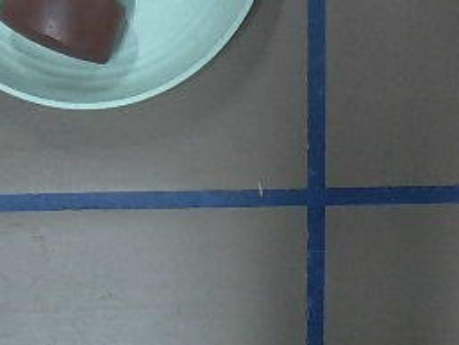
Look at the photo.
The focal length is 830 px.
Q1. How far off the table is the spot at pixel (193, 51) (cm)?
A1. 1.7

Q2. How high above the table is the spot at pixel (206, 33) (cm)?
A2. 1.5

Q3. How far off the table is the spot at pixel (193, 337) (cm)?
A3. 0.0

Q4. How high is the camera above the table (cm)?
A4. 47.1

